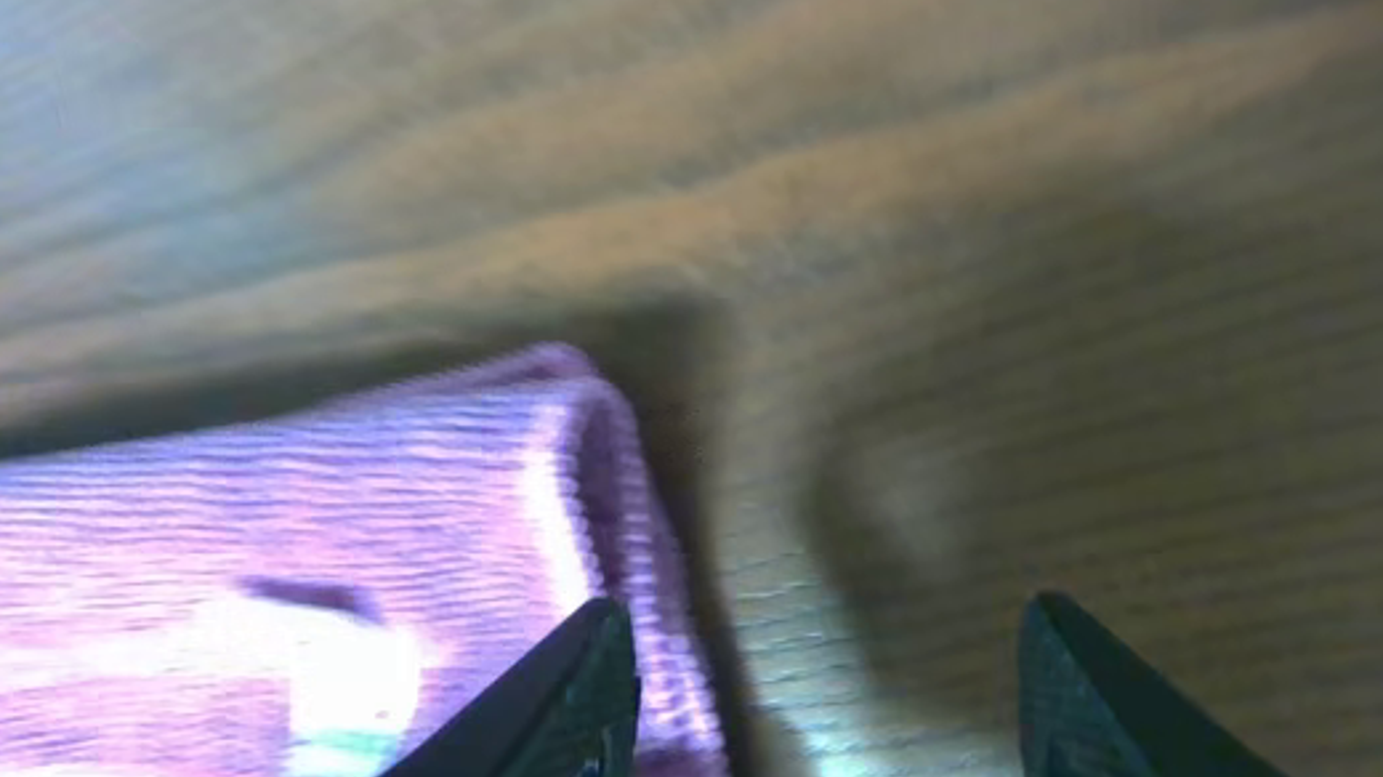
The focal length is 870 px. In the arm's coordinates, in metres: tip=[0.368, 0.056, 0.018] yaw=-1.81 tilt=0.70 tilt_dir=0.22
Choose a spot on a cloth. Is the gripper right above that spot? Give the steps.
Cloth: pixel (264, 589)
Spot straight below the gripper: (880, 632)
Gap right in the image ~ -0.091 m
Gap up in the image ~ 0.003 m
Image right, in the arm's axes = (cos(yaw), sin(yaw)) = (cos(-1.81), sin(-1.81)) = (-0.237, -0.972)
Image up, in the arm's axes = (-sin(yaw), cos(yaw)) = (0.972, -0.237)
Move = gap right * image right + gap up * image up = -0.091 * (-0.237, -0.972) + 0.003 * (0.972, -0.237) = (0.024, 0.088) m
Goal = tip + move = (0.368, 0.056) + (0.024, 0.088) = (0.392, 0.144) m
Distance to move = sqrt(0.024**2 + 0.088**2) = 0.091 m
Lined up (within 0.02 m)? 0.091 >= 0.02, so no
